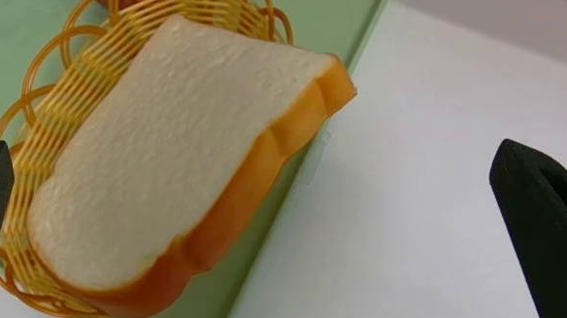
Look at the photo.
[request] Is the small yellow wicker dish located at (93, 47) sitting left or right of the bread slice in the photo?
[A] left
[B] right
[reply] A
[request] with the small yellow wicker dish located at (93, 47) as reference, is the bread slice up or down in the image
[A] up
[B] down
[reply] B
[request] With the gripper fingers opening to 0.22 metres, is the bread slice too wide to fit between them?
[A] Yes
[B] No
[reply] B
